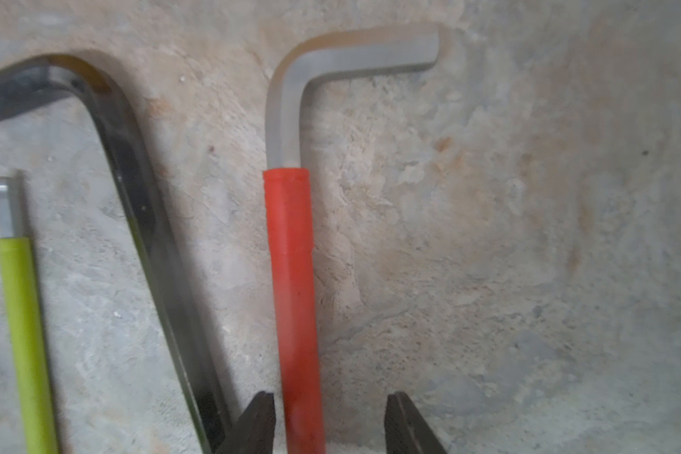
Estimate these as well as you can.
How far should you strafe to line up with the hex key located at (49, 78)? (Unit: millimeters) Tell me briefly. For the hex key located at (49, 78): 89 millimeters left.
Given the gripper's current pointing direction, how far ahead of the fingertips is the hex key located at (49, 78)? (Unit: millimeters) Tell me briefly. Roughly 40 millimeters.
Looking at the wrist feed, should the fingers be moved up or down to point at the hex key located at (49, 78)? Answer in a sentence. That's a move up.
